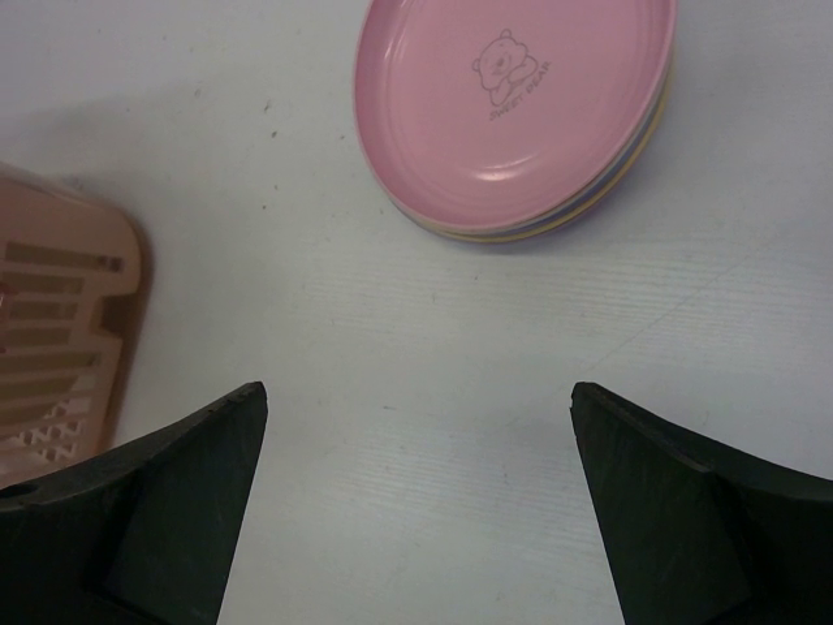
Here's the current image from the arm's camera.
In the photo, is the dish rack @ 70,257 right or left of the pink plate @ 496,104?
left
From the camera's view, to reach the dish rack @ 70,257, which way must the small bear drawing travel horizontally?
left
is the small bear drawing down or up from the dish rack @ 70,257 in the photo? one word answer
up
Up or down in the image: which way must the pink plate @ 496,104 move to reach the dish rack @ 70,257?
down
